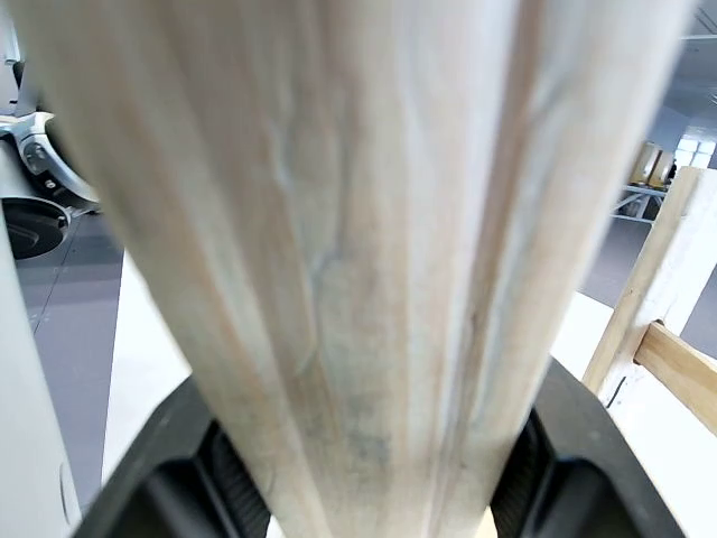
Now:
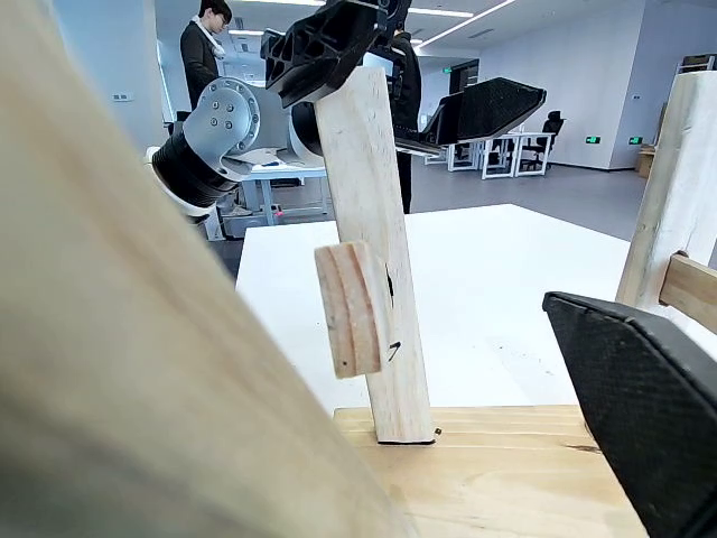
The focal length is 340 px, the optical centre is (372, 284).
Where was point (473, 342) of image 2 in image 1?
hidden
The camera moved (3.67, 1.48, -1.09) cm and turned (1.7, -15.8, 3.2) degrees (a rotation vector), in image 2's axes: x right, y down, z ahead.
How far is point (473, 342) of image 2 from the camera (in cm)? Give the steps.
Match in image 1: hidden, so can't triangulate
Depth ≈ 36.3 cm
